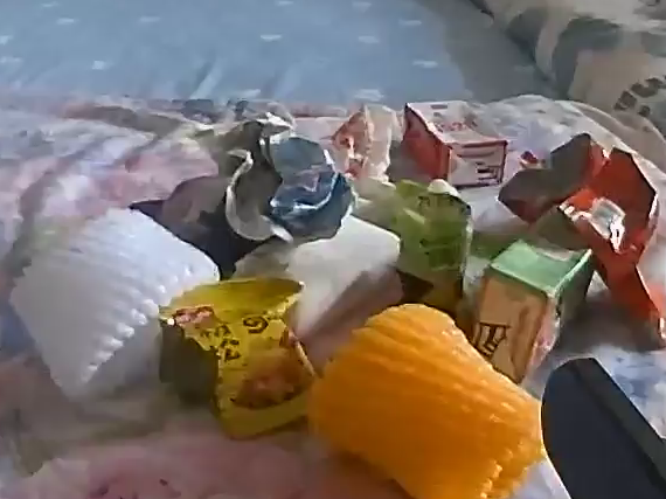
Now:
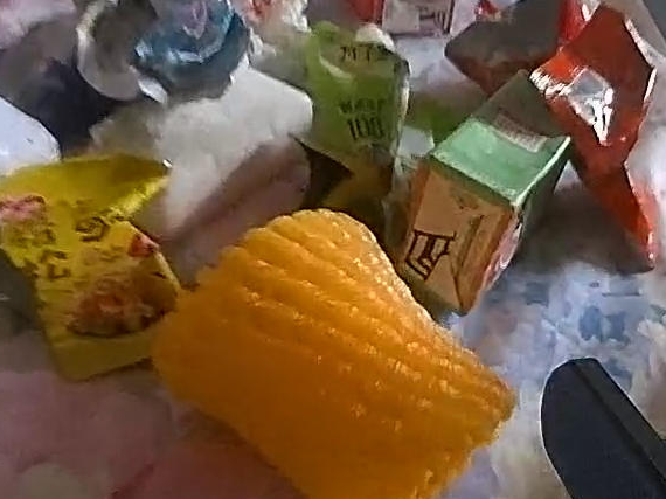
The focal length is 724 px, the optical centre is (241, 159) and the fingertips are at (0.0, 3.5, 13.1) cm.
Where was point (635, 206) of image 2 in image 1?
[647, 299]
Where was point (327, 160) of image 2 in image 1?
[414, 278]
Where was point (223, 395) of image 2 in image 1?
[355, 435]
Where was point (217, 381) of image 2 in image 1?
[352, 424]
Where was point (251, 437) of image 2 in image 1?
[377, 462]
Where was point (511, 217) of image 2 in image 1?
[549, 307]
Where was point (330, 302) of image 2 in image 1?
[429, 358]
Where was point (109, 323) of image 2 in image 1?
[261, 397]
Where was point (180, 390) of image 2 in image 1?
[326, 434]
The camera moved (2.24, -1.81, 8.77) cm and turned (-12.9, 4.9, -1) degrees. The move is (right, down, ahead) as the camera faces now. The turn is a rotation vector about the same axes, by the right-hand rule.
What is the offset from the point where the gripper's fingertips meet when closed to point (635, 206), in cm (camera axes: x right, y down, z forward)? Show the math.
Same point in image 1: (647, 299)
Lens distortion: too large to triangulate
Depth by eye ≈ 23.7 cm
Right of the camera ≈ 14.5 cm
Down from the camera ≈ 1.7 cm
Offset = (right, down, depth) - fingertips = (14.5, 1.7, 23.7) - (0.0, 3.5, 13.1) = (14.5, -1.8, 10.6) cm
Is that point where the fingertips would close? no
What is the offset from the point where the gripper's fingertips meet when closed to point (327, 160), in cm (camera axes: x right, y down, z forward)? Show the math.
Same point in image 1: (414, 278)
Lens distortion: too large to triangulate
Depth by eye ≈ 24.6 cm
Right of the camera = (x - centre x) * depth / focal length = (327 - 241) * 24.6 / 724 = 2.9 cm
Down from the camera = (y - centre y) * depth / focal length = (160 - 159) * 24.6 / 724 = 0.0 cm
Offset = (right, down, depth) - fingertips = (2.9, 0.0, 24.6) - (0.0, 3.5, 13.1) = (2.9, -3.5, 11.5) cm
Is that point where the fingertips would close? no
